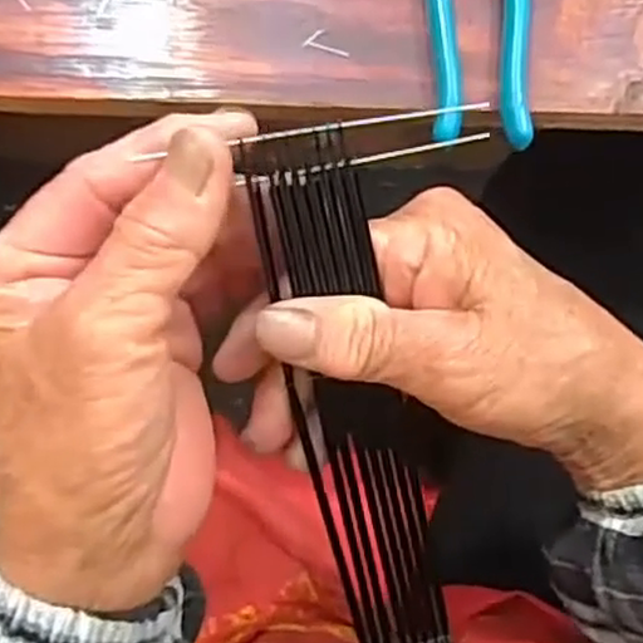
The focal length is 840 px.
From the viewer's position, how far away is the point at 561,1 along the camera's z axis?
325mm

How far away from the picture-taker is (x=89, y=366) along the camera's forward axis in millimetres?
205

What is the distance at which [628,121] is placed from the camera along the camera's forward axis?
31.9 centimetres

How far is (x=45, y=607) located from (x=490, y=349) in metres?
0.134

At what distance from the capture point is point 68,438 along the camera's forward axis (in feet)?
0.684

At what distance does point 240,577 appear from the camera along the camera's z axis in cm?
48.9

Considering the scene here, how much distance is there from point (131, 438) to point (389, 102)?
178 mm

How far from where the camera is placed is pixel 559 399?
242 millimetres

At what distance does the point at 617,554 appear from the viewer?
268mm

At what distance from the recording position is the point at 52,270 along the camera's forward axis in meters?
0.226

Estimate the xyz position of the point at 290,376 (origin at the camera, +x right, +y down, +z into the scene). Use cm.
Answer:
(-0.9, 1.7, 27.0)

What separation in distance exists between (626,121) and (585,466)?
138 mm

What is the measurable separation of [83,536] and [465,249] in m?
0.128

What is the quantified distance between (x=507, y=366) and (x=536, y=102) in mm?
131

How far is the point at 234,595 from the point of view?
0.482 m

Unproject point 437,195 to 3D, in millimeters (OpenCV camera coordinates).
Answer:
(35, -38, 252)

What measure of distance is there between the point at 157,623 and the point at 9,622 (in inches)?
1.57

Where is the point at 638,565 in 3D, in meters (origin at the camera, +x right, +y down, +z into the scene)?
(0.102, 0.079, 0.263)
